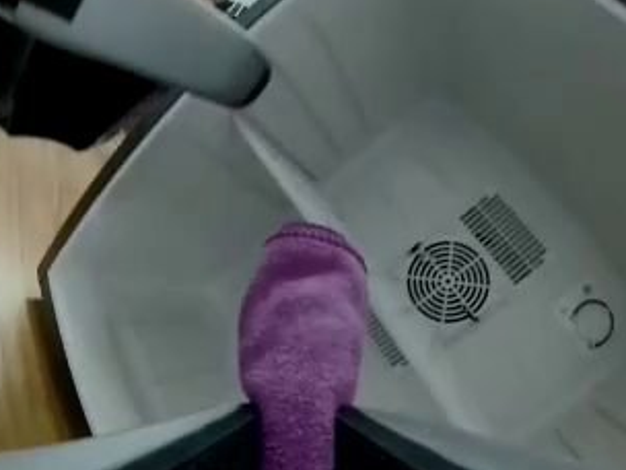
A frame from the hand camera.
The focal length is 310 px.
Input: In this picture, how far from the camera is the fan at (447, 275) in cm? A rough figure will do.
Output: 28
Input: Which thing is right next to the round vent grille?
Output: A rectangular slotted vent is next to the round grille.
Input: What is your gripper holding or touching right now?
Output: My gripper is holding a purple, fuzzy cloth.
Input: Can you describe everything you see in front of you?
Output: I'm looking into a pale grey, box-like interior with a round black vent grille, slotted vents and a round dial-like part on one surface. A purple cloth is held between dark gripper fingers in the foreground. A light brown wooden surface shows at the left edge, and part of a grey and black object is at the upper left.
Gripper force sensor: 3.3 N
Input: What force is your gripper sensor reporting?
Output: My gripper force sensor is reporting 3.3 N.
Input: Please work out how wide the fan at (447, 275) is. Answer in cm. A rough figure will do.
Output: 8
